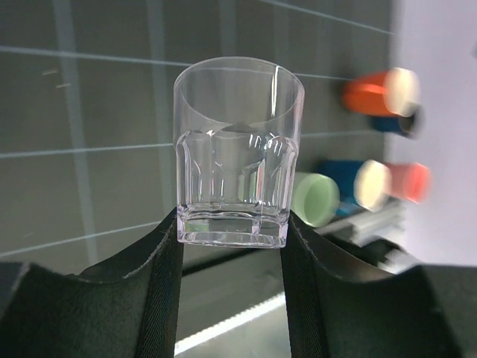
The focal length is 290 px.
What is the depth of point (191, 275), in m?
0.453
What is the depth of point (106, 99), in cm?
35.4
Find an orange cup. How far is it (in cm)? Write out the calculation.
Position in the image: (386, 93)
Opposite edges: (380, 116), (381, 72)
Size in pixels = √((381 - 380)² + (116 - 72)²) = 44 px
True size ≈ 7.9 cm
Depth = focal length · true size / size in pixels = 290 · 7.9 / 44 = 52.1 cm
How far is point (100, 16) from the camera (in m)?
0.338
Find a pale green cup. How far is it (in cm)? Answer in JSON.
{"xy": [315, 198], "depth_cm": 48.0}
